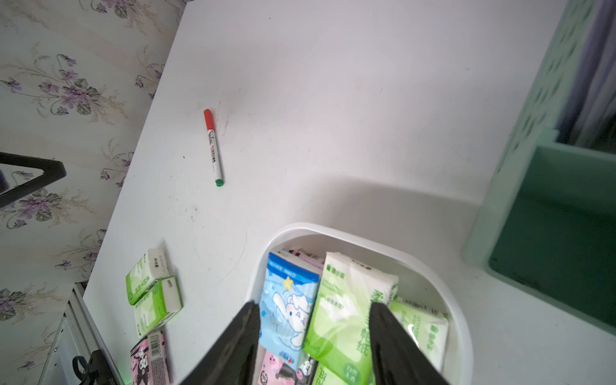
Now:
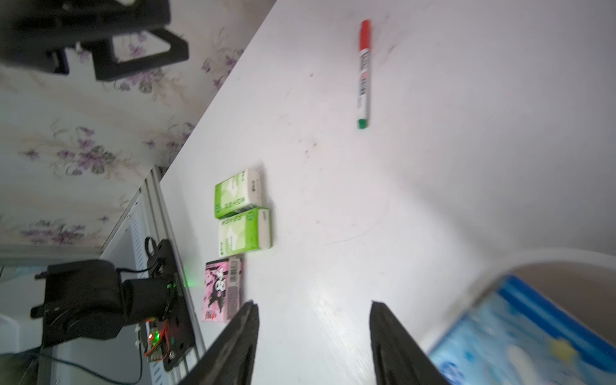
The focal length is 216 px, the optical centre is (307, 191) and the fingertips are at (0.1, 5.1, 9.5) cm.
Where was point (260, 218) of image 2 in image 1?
[164, 287]
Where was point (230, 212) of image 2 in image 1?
[142, 294]
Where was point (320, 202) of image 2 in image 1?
[207, 253]
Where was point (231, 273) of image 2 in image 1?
[152, 348]
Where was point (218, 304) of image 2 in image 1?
[144, 381]
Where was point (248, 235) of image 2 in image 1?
[156, 306]
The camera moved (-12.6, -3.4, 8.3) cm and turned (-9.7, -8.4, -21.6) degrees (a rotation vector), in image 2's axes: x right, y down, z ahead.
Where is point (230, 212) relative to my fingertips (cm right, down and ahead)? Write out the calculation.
Match in image 1: (142, 294)
Lens distortion: small
With the camera's turn undone = (142, 294) rotated by (9.7, 8.4, 21.6) degrees = (176, 193)
Disparity in x = 176 − 230 = -54 px
Pixels from centre = 176 − 307 = -131 px
Depth = (focal length × move right − pixels from centre × move ahead) ÷ disparity = (216 × (-12.6) − (-131) × 8.3) ÷ (-54) = (-2721.6 − (-1087.3)) ÷ (-54) = -1634.3 ÷ (-54) = 30.3 cm
Right of the camera = (x − centre x) × depth ÷ focal length = (230 − 307) × 30.3 ÷ 216 = -10.8 cm
Down from the camera = (y − centre y) × depth ÷ focal length = (212 − 191) × 30.3 ÷ 216 = 2.9 cm
From the fingertips = (right, down, depth) − fingertips = (-10.8, 2.9, 30.3) − (0.1, 5.1, 9.5) = (-10.9, -2.2, 20.8) cm
Between the fingers? no
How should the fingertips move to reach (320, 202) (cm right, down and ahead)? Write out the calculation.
Match in image 1: (207, 253)
Lens distortion: small
With the camera's turn undone = (207, 253) rotated by (9.7, 8.4, 21.6) degrees = (236, 181)
Disparity in x = 236 − 320 = -84 px
Pixels from centre = 236 − 307 = -71 px
Depth = (focal length × move right − pixels from centre × move ahead) ÷ disparity = (216 × (-12.6) − (-71) × 8.3) ÷ (-84) = (-2721.6 − (-589.3)) ÷ (-84) = -2132.3 ÷ (-84) = 25.4 cm
Right of the camera = (x − centre x) × depth ÷ focal length = (320 − 307) × 25.4 ÷ 216 = 1.5 cm
Down from the camera = (y − centre y) × depth ÷ focal length = (202 − 191) × 25.4 ÷ 216 = 1.3 cm
From the fingertips = (right, down, depth) − fingertips = (1.5, 1.3, 25.4) − (0.1, 5.1, 9.5) = (1.4, -3.8, 15.9) cm
Between the fingers? no
